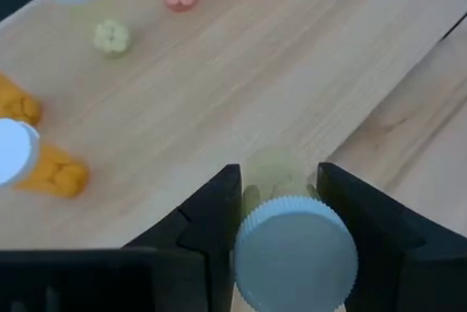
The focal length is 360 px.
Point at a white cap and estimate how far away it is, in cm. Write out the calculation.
Position in the image: (294, 253)
Endpoints: (234, 254), (355, 254)
Size in pixels = 355 - 234 = 121 px
Physical size ~ 2.4 cm
Distance from the camera = focal length * physical size / size in pixels = 360 * 2.4 / 121 = 7.1 cm
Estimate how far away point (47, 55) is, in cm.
21.4
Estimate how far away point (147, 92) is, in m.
0.208
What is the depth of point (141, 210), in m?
0.185
